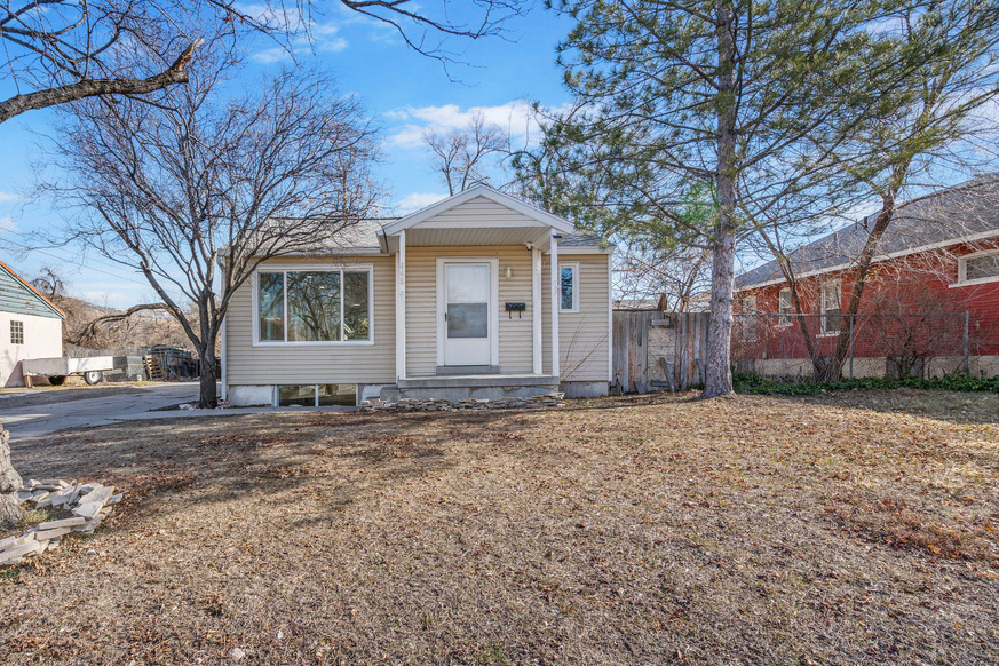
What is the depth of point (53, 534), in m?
3.26
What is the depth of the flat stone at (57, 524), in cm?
333.2
